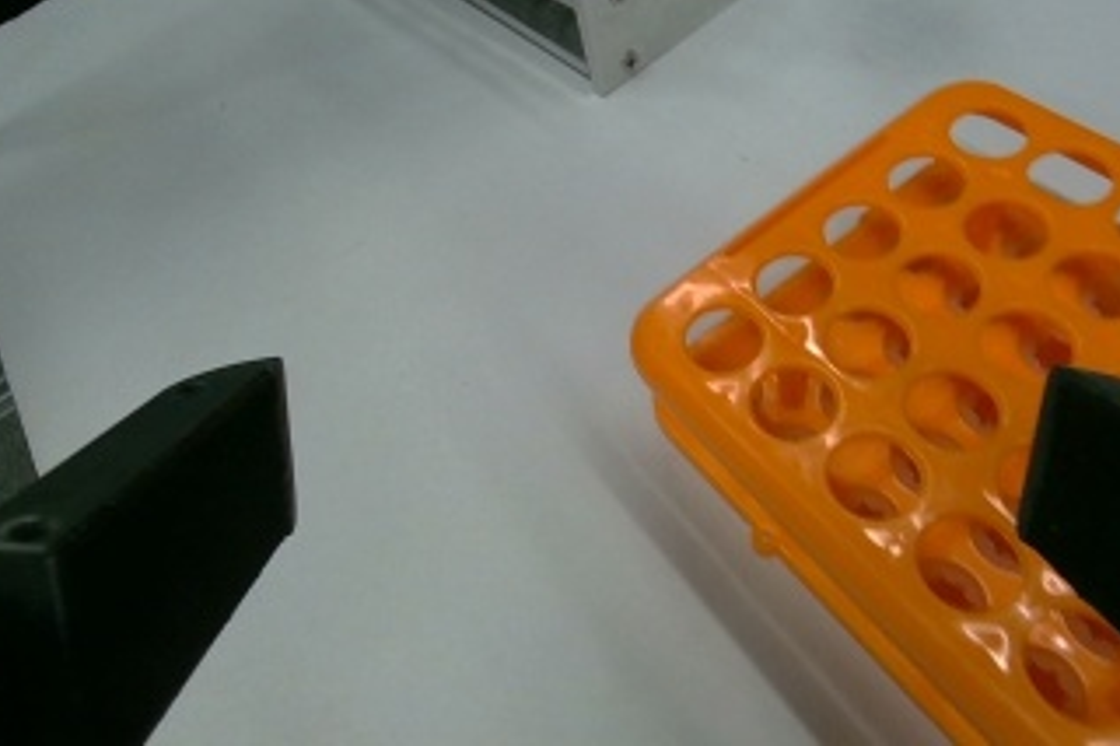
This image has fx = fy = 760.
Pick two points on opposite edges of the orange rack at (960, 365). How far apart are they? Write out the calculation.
Actual size ~ 13.3 cm
Edge pixels: (872, 653), (1114, 140)
Size in the image = sqrt((1114 - 872)**2 + (653 - 140)**2) = 567 px
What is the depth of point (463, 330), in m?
0.26
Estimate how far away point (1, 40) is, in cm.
44.0
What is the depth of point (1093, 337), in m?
0.16
